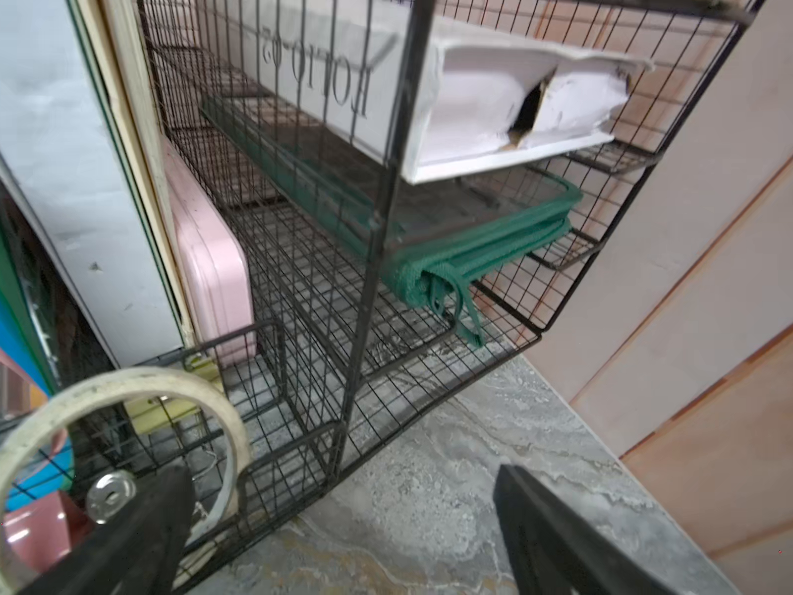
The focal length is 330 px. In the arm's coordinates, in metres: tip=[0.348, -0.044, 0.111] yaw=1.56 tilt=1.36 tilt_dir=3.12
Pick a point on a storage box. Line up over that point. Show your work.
Storage box: pixel (516, 100)
Going straight down, the gripper lands at: (332, 585)
Gap right in the picture ≈ 0.068 m
Gap up in the picture ≈ 0.122 m
Picture right, in the arm's axes = (cos(yaw), sin(yaw)) = (cos(1.56), sin(1.56)) = (0.011, 1.000)
Picture up, in the arm's axes = (-sin(yaw), cos(yaw)) = (-1.000, 0.011)
Move = gap right * picture right + gap up * picture up = 0.068 * (0.011, 1.000) + 0.122 * (-1.000, 0.011) = (-0.121, 0.069) m
New position = tip + move = (0.348, -0.044) + (-0.121, 0.069) = (0.227, 0.025) m
Distance to move = sqrt((-0.121)^2 + 0.069^2) = 0.139 m
Lined up before the move (within 0.02 m)? 0.139 >= 0.02, so no
